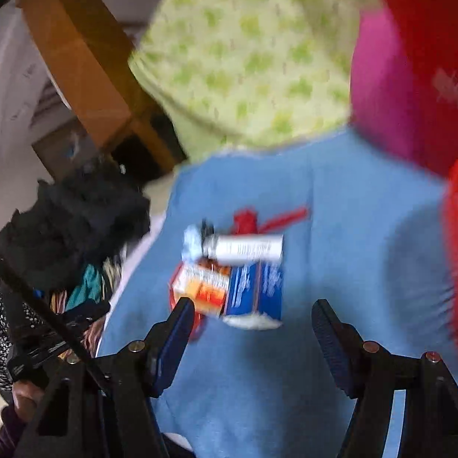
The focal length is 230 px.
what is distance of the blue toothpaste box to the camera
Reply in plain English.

Roughly 10.4 inches.

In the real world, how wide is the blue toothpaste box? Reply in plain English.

2.7 inches

